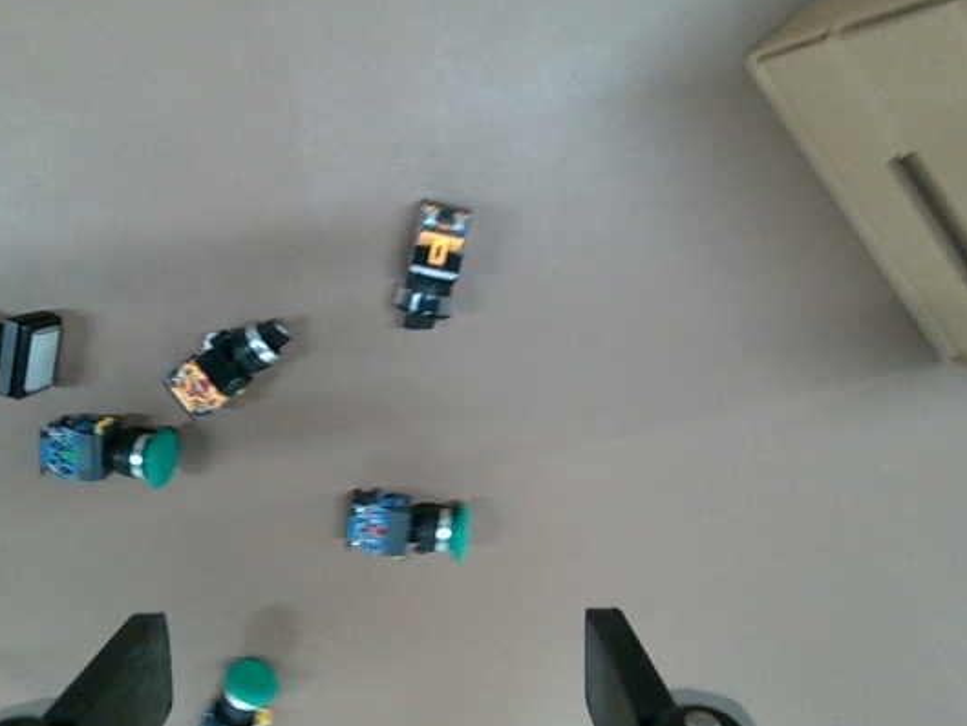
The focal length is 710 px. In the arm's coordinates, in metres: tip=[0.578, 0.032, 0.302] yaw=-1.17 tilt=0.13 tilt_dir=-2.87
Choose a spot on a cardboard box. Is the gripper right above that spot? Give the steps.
Cardboard box: pixel (881, 77)
Spot straight below the gripper: (410, 343)
Gap right in the image ≈ 0.219 m
Gap up in the image ≈ 0.143 m
Image right, in the arm's axes = (cos(yaw), sin(yaw)) = (cos(-1.17), sin(-1.17)) = (0.390, -0.921)
Image up, in the arm's axes = (-sin(yaw), cos(yaw)) = (0.921, 0.390)
Move = gap right × image right + gap up × image up = 0.219 × (0.390, -0.921) + 0.143 × (0.921, 0.390) = (0.217, -0.146) m
Target = tip + move = (0.578, 0.032) + (0.217, -0.146) = (0.795, -0.114) m
Length of the move = √(0.217² + (-0.146)²) = 0.262 m
Lined up (within 0.02 m)? 0.262 ≥ 0.02, so no
